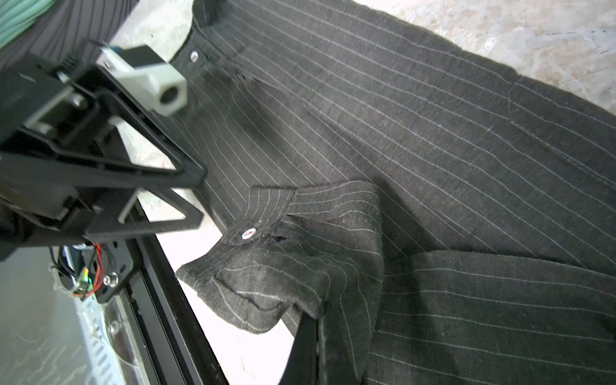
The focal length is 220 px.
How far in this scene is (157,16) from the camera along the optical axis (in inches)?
13.33

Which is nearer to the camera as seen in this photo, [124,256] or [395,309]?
[395,309]

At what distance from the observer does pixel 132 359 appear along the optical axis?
0.759ft

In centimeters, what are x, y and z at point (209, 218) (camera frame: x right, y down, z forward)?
(-11.6, 2.9, 23.5)

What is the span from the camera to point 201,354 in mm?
213

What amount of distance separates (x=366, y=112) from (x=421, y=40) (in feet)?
0.221

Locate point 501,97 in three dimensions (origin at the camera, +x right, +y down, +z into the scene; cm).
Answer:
(12.5, -5.8, 14.5)

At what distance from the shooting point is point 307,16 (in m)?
0.223

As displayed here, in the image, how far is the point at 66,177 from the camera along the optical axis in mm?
102

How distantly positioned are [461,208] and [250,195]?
174mm

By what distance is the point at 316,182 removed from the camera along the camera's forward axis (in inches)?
7.54

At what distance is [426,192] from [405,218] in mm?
23

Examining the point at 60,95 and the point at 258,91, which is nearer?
the point at 60,95

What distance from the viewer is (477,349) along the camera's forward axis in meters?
0.114

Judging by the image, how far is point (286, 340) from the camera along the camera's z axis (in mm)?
70

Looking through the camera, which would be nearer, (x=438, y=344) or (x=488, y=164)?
(x=438, y=344)

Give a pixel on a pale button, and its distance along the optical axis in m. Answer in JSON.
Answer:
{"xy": [247, 234], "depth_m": 0.181}

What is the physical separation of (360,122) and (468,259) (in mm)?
116
